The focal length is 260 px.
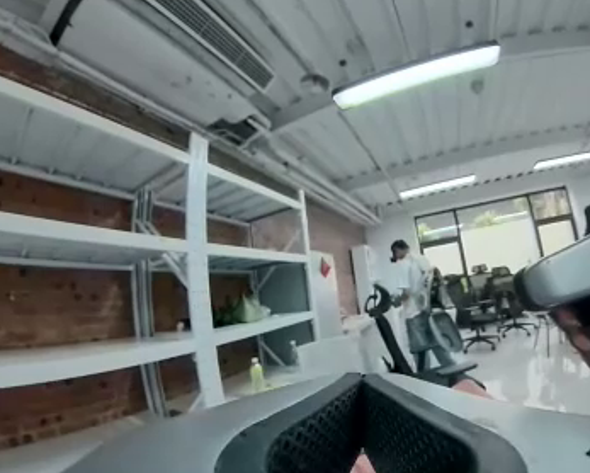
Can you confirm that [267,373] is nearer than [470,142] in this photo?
Yes

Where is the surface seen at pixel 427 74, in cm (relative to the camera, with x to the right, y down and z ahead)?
(87.0, -116.4, 147.5)

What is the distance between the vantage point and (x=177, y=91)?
66.61 inches

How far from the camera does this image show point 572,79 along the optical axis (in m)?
1.503

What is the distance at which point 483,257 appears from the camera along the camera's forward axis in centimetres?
415.5

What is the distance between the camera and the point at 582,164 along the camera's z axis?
3.200 meters

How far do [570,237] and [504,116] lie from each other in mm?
3415

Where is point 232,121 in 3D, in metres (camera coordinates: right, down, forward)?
(-0.545, -0.949, 2.093)

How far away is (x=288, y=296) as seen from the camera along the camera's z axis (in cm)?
213.6

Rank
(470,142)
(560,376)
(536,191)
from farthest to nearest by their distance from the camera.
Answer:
(536,191), (470,142), (560,376)

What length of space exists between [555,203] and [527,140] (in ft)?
7.366

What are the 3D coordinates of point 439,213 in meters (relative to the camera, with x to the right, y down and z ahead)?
(2.915, -0.500, 4.681)

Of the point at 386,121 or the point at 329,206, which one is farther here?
the point at 329,206

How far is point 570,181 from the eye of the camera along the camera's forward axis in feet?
11.009

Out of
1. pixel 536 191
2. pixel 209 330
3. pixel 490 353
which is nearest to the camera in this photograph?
pixel 209 330

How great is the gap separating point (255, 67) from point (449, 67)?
4.387 ft

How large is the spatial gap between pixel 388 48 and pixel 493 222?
165.57 inches

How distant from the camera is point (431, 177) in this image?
4.141 meters

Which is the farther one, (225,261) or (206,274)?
(225,261)

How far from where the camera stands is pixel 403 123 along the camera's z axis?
2.699 meters

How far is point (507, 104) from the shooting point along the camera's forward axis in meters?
2.147

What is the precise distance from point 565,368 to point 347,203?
3.742 metres

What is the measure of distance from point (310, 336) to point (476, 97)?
2.950 meters
